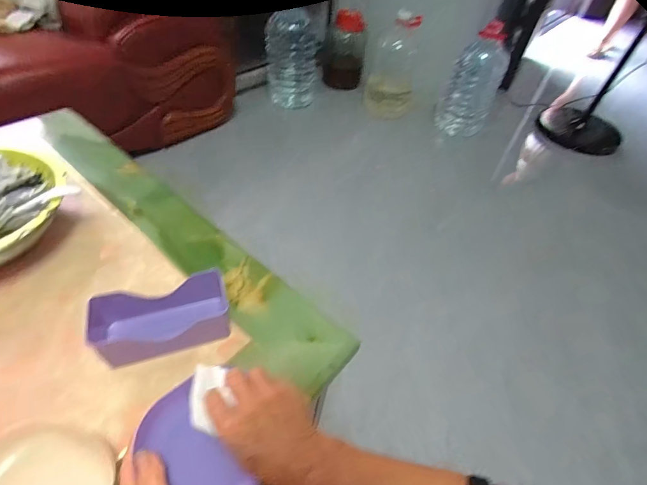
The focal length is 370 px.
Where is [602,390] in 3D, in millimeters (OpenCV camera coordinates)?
(777, 414, 1032)

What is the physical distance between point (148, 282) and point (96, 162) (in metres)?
0.29

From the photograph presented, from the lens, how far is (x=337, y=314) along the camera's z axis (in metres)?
1.77

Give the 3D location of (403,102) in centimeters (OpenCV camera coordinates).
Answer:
(37.1, -65.3, 173.0)

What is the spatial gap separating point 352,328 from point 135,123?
1.24 m

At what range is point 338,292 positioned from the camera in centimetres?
183.6

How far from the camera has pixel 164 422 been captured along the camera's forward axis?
1.194 ft

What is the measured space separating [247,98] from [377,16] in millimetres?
687

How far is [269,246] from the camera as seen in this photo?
1867 millimetres

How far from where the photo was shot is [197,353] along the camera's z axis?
44.3cm

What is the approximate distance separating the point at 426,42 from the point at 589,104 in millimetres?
836

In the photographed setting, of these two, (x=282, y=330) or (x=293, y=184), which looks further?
(x=293, y=184)

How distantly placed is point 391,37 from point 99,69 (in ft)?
3.78

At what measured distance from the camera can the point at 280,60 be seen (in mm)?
1701

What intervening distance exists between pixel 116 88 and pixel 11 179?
2.784 feet

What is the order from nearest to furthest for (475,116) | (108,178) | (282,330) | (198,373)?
(198,373)
(282,330)
(108,178)
(475,116)

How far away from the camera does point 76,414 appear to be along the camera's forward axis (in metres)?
0.39

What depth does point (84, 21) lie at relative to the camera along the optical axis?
1196 mm

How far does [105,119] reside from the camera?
1.26 metres

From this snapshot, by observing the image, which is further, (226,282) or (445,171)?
(445,171)

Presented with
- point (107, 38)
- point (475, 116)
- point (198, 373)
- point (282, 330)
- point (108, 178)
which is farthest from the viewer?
point (475, 116)

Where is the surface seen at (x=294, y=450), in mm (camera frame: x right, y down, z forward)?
(-24, 173, 306)

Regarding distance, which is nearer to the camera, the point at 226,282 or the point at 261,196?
the point at 226,282
